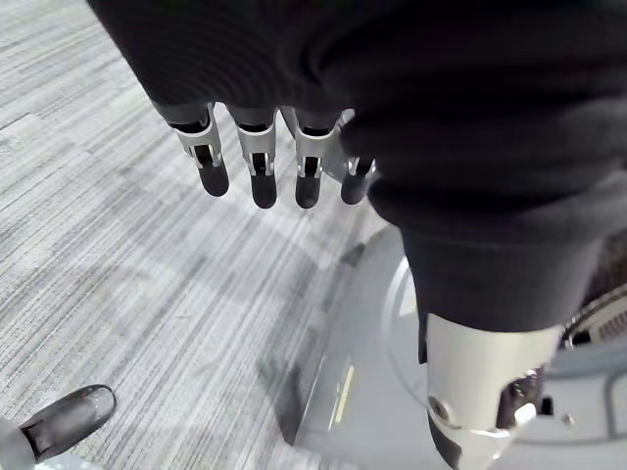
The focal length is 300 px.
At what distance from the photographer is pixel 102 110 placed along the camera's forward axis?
2.041 feet

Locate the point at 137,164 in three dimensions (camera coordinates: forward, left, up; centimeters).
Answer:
(61.2, 37.9, 16.6)

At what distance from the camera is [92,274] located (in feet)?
1.66

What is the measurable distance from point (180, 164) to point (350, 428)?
60.9 cm

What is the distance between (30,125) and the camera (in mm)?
547

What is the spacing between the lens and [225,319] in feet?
1.88

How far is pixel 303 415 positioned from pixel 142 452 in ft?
0.87

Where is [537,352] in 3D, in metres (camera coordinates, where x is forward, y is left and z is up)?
(0.074, -0.054, -0.027)

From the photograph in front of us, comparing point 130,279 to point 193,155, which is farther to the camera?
point 130,279

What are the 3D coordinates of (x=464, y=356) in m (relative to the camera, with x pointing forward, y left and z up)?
(0.080, -0.039, -0.031)

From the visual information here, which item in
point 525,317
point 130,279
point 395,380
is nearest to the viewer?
point 525,317

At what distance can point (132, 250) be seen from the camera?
54.6cm

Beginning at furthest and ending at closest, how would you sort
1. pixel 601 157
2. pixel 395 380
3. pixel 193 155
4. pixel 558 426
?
1. pixel 395 380
2. pixel 558 426
3. pixel 193 155
4. pixel 601 157

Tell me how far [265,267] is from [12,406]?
433 mm

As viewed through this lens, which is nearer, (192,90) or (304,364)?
(192,90)

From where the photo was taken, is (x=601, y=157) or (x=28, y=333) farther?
(x=28, y=333)

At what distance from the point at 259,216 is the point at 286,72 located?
25.63 inches

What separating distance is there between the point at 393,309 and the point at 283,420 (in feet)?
0.96

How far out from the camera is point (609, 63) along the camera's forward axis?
1.48 inches

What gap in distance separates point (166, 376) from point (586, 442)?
0.54 meters

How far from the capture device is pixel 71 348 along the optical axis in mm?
456

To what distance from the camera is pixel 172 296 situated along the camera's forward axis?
0.55 m

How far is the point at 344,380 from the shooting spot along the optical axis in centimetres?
51.2
